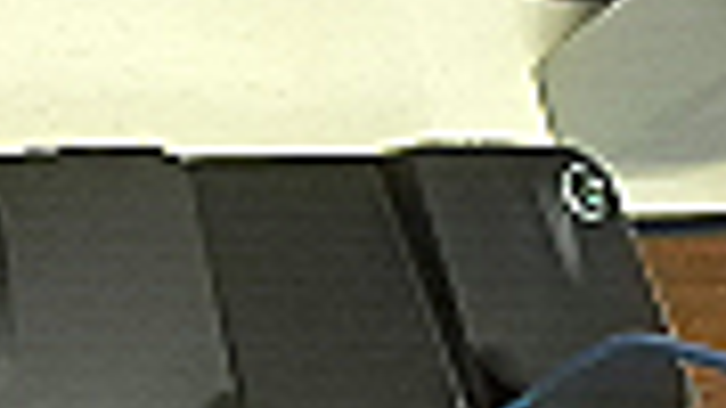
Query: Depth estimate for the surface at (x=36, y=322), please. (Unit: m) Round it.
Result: about 0.45 m
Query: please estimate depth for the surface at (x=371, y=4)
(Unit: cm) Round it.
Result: about 101 cm
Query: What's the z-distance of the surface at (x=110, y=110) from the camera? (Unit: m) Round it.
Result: about 0.83 m
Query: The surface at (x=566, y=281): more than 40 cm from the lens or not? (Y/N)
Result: Y
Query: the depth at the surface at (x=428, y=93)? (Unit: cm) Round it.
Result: about 101 cm
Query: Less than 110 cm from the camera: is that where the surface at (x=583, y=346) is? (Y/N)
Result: Y
